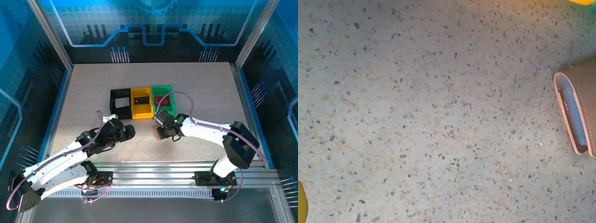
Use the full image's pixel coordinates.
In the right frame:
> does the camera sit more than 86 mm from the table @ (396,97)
Yes.
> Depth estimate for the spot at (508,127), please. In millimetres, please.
About 241 mm.
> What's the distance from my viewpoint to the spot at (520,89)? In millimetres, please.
About 246 mm.
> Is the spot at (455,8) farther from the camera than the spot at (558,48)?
No.
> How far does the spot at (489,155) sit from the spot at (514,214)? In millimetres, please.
About 52 mm.
